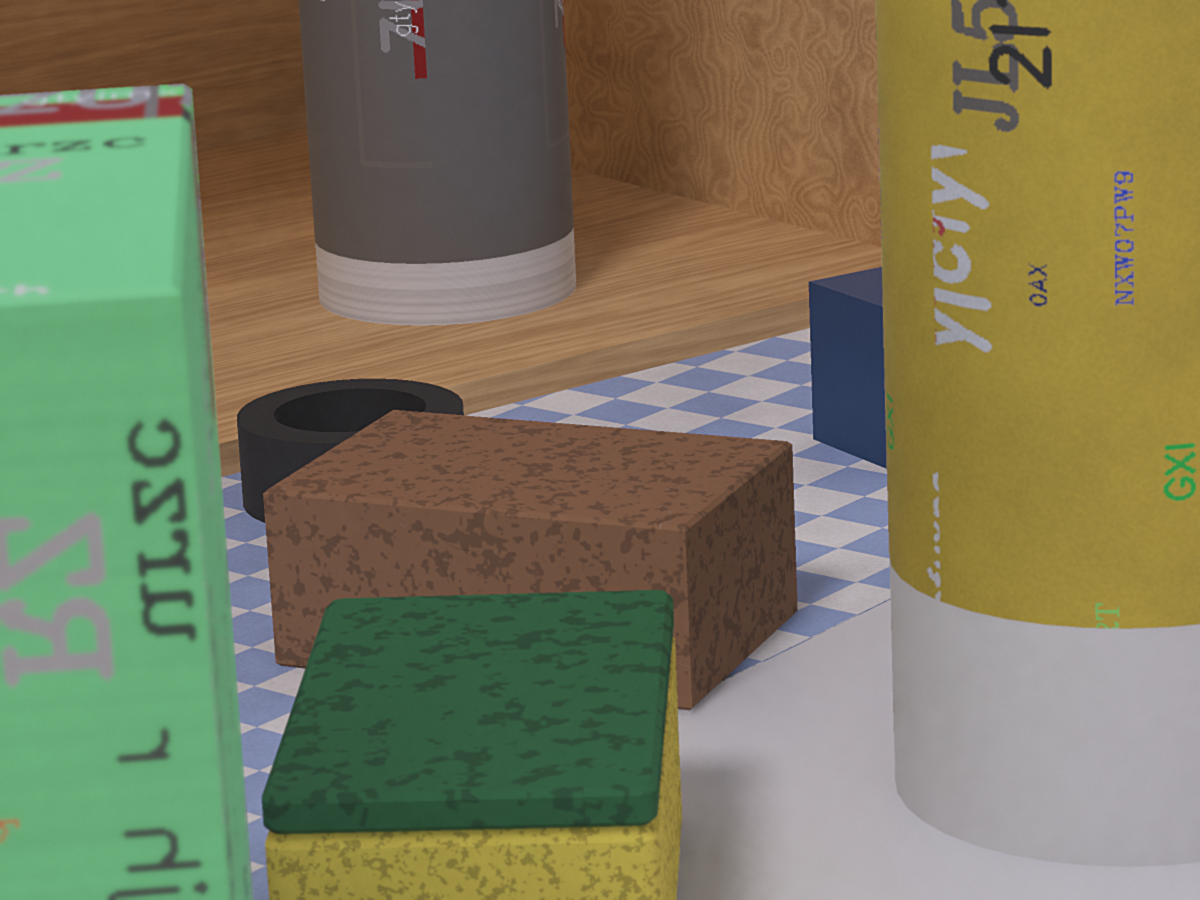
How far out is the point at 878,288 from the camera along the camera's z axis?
831mm

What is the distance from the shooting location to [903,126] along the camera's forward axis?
0.610 metres

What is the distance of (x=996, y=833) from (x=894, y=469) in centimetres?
6.1

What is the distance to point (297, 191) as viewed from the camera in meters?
1.066

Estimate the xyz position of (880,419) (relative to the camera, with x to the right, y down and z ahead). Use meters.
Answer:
(0.059, -0.006, 0.825)

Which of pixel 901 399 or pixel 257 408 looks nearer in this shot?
pixel 901 399

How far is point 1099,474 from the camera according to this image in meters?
0.603

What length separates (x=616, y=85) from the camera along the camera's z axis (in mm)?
1053

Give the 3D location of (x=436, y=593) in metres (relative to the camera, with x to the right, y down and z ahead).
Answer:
(-0.030, 0.026, 0.708)

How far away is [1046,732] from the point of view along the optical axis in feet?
2.028

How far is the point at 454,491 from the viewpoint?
27.96 inches

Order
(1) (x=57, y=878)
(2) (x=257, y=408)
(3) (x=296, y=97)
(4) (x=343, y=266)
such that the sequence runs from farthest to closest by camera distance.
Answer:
1. (3) (x=296, y=97)
2. (4) (x=343, y=266)
3. (2) (x=257, y=408)
4. (1) (x=57, y=878)

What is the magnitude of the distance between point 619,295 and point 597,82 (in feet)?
0.428

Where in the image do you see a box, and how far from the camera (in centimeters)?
(542, 527), 69.6 centimeters

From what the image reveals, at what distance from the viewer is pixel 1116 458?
0.602 m

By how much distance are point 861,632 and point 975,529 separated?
0.118m

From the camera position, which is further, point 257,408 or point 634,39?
point 634,39

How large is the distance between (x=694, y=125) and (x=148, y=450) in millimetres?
688
